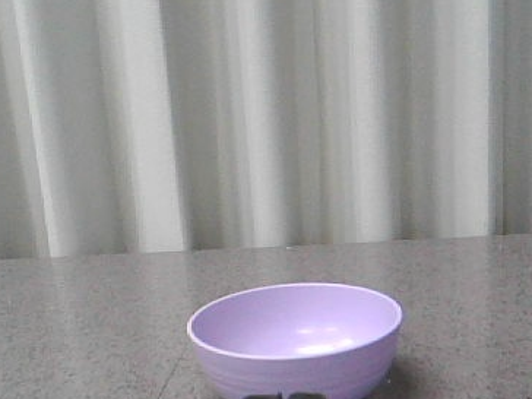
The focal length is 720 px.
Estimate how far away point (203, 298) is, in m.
0.68
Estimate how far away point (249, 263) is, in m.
0.79
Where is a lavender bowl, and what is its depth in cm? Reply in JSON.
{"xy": [310, 336], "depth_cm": 50.4}
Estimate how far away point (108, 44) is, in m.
0.85
